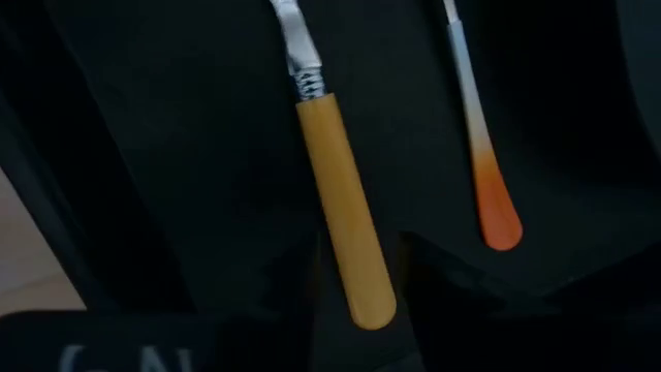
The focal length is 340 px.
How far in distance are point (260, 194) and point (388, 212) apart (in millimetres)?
56

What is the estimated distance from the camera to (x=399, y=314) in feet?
0.53

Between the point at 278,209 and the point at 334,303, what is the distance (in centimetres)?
5.3

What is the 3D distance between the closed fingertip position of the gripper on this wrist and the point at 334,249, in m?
0.04

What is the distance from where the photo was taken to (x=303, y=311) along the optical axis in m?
0.07

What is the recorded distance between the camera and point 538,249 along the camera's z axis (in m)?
0.17

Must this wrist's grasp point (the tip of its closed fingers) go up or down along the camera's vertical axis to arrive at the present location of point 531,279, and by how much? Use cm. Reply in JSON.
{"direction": "down", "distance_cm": 2.9}

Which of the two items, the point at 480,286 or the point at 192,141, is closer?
the point at 480,286

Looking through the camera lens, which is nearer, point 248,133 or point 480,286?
point 480,286

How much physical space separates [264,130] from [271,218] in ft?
0.12

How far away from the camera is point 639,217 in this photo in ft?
0.60

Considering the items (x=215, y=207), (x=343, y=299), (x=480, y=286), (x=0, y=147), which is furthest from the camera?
(x=343, y=299)

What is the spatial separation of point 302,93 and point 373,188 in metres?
0.05

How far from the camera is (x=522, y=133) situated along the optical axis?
15.1 cm

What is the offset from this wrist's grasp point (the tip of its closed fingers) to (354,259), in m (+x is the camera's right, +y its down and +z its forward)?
(-0.002, 0.009, 0.023)

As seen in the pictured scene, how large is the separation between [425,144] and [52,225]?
136 millimetres

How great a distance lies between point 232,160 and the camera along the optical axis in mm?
126

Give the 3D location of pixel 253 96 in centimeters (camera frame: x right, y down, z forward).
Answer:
(-2.9, -3.4, 12.2)

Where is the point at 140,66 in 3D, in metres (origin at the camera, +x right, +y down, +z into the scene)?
(-0.065, -0.041, 0.111)

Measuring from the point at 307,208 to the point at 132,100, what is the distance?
0.241 ft

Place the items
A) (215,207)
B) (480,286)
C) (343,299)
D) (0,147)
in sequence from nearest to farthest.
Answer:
(480,286), (0,147), (215,207), (343,299)

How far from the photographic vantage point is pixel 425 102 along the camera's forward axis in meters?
0.14

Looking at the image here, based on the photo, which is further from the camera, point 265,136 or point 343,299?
point 343,299

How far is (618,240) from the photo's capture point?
0.18m

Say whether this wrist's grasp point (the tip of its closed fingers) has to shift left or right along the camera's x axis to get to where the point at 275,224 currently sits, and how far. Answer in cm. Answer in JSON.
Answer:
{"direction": "left", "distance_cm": 3.4}

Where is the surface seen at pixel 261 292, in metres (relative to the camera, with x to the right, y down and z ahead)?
(-0.014, 0.020, 0.065)

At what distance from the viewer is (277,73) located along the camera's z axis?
0.12m
